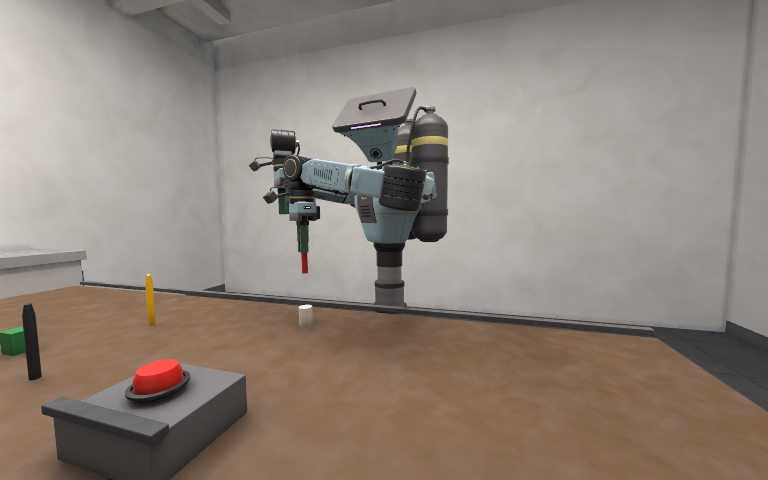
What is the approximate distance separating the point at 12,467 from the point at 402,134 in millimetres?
1245

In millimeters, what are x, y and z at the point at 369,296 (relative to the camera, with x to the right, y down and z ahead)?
(-183, 713, 3759)

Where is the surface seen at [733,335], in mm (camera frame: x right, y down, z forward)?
(3141, 858, 2676)

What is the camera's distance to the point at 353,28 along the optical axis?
3.551m

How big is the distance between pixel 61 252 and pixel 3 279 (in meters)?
0.313

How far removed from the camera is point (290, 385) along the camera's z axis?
52.3 cm

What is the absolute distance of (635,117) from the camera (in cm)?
283.4

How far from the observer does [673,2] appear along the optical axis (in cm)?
268.8

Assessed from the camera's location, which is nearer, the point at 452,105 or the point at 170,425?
the point at 170,425

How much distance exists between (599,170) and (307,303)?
3216 millimetres

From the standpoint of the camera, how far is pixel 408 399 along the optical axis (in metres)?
0.480

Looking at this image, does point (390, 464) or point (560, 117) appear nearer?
point (390, 464)

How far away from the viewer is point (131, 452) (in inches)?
12.71

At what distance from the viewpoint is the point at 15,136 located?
2.371 metres

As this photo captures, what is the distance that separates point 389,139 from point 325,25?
139.44 inches

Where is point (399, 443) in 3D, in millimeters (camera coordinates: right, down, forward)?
(20, 265, 388)

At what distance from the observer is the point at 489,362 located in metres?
0.600

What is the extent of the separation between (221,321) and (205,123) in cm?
416.4

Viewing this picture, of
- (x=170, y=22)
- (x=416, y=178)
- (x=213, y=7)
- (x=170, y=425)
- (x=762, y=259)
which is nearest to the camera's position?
(x=170, y=425)

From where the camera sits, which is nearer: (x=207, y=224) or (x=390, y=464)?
(x=390, y=464)

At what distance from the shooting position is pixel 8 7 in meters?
2.325

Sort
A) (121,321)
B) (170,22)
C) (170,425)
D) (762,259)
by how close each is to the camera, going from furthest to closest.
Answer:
(170,22), (762,259), (121,321), (170,425)

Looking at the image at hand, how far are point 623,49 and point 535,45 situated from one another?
776mm
